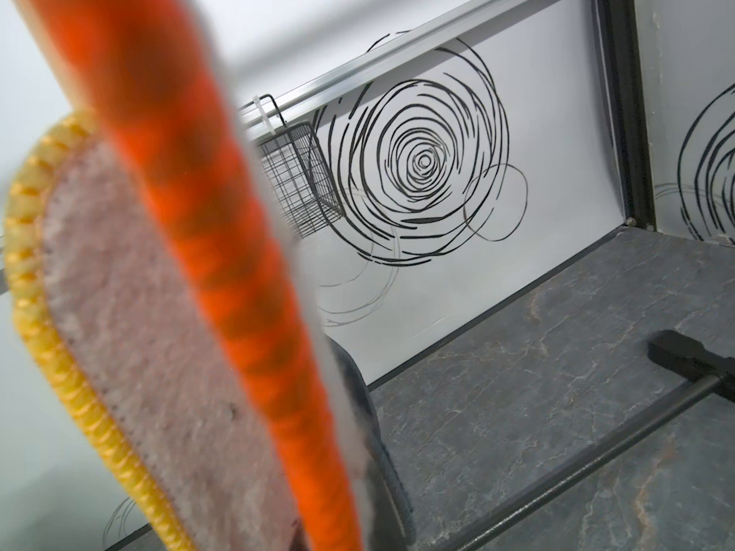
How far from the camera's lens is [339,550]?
6.0cm

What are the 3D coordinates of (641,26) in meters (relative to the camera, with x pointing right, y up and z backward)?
(0.378, 0.325, -0.523)

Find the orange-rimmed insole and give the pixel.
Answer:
(190, 170)

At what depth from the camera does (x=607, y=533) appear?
1.010 ft

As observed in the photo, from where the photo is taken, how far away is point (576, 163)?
2.057ft

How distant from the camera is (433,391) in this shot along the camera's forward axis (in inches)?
19.83

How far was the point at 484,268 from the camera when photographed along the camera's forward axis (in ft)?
2.048

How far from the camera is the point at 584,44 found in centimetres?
56.7

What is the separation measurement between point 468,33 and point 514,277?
36.3 cm

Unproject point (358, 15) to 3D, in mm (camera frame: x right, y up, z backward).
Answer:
(-13, 307, -451)

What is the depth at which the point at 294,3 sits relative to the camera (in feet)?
1.382

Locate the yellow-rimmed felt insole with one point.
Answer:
[168,337]

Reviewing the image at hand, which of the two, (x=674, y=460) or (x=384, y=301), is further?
(x=384, y=301)

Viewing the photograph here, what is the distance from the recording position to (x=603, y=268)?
56.4cm

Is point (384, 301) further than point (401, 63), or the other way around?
point (384, 301)

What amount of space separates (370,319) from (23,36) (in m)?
0.527

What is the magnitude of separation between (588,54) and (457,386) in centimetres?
51.5

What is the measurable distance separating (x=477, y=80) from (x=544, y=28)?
0.121 meters

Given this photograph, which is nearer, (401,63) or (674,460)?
(674,460)
